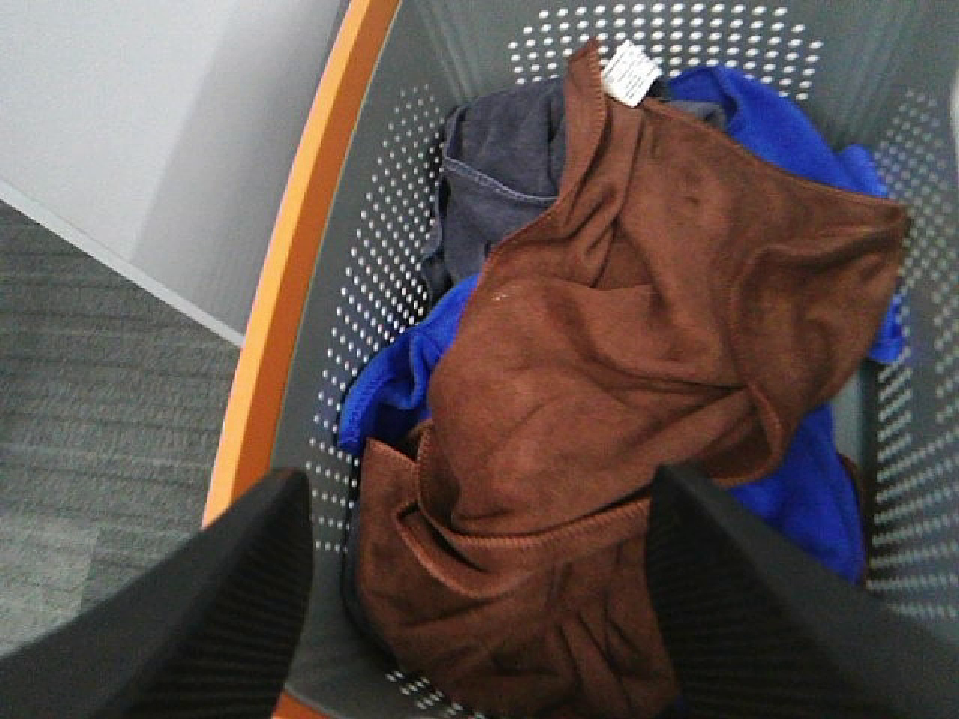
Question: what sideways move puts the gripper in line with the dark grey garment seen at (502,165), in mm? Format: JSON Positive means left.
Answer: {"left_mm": -19}

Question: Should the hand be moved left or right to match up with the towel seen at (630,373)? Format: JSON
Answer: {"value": "right"}

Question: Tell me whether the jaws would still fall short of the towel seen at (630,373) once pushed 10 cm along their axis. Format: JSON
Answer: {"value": true}

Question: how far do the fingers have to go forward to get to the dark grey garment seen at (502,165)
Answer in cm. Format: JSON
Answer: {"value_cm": 30.8}

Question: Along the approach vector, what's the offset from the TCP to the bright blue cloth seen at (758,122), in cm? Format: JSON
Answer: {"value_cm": 32.3}

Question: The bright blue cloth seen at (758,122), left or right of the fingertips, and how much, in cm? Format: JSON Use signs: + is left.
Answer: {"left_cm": -16.1}

